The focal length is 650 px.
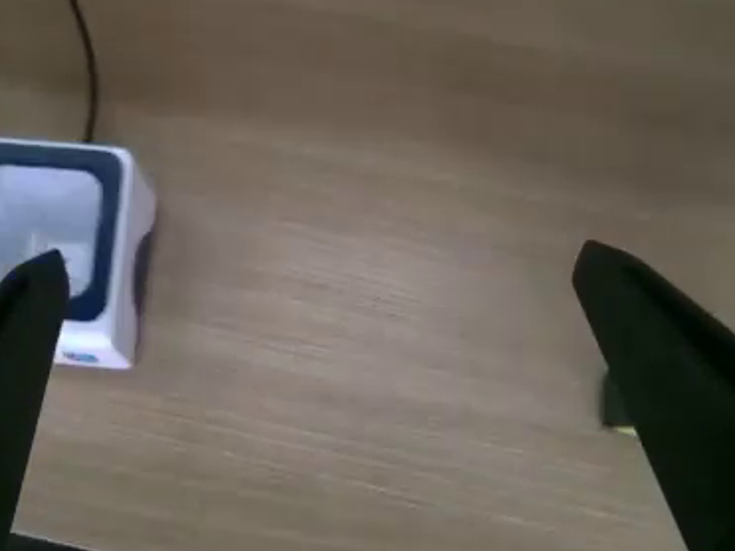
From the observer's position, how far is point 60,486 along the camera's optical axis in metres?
0.323

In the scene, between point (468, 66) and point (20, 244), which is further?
point (468, 66)

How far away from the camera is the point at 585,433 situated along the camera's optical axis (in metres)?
0.384

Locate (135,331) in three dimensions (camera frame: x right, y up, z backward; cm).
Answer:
(-12.8, -3.1, -34.5)

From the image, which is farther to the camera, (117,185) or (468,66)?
(468,66)

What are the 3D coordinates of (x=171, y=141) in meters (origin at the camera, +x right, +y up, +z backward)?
(-0.121, 0.083, -0.390)

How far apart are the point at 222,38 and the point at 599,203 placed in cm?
25.8

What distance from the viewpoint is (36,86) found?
386mm

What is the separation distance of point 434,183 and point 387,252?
55 mm

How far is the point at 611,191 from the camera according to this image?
42.9 centimetres

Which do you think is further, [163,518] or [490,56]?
[490,56]

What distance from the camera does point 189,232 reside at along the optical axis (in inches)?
14.77

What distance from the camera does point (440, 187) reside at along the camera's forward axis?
0.410 m

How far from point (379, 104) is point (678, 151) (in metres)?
0.192

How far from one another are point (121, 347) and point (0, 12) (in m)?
0.252

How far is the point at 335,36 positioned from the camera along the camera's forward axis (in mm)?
428

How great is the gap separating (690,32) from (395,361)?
11.97 inches

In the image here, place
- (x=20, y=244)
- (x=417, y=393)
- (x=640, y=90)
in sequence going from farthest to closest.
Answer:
(x=640, y=90) > (x=417, y=393) > (x=20, y=244)

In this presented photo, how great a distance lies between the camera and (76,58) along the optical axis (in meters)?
0.396

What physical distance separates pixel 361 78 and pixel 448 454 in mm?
237

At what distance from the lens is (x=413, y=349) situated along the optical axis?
379 millimetres

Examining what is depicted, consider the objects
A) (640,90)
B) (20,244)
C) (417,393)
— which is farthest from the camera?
(640,90)

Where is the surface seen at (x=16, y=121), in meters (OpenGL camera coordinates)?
(-0.217, 0.096, -0.376)
